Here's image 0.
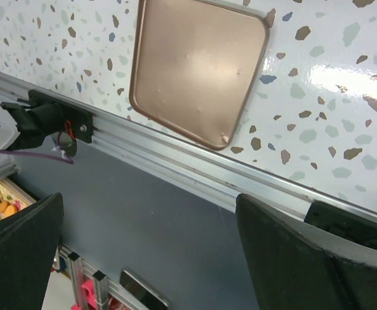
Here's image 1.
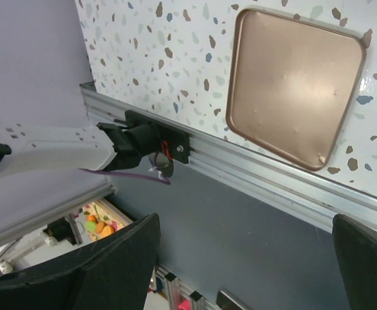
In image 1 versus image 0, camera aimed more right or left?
Left
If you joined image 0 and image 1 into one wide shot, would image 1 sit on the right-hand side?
No
